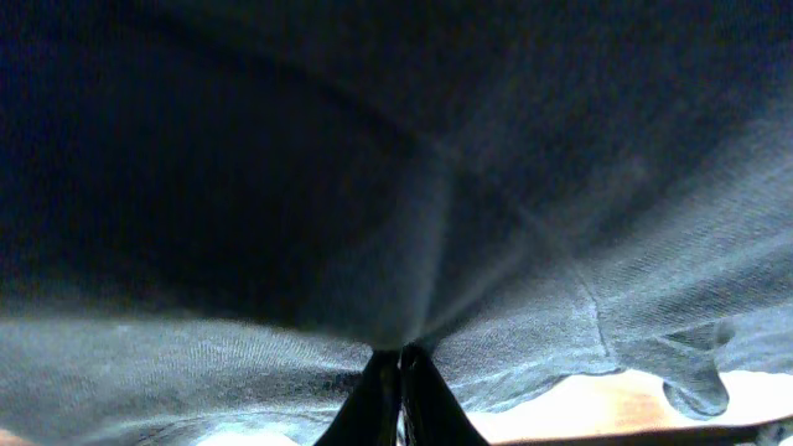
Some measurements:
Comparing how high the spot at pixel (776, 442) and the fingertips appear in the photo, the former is lower.
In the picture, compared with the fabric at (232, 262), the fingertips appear lower.
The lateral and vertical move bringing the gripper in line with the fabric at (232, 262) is 3.0 cm left and 3.3 cm up.
